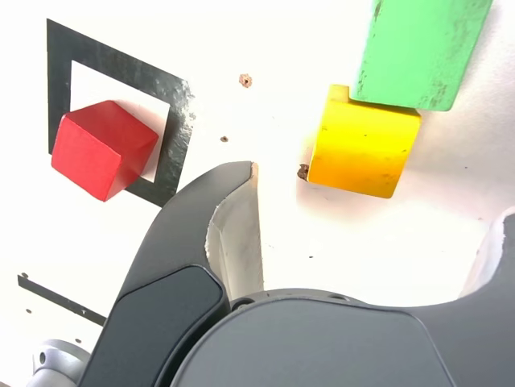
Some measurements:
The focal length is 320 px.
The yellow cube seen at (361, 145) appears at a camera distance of 13.8cm.
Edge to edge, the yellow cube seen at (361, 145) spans 4.0cm.
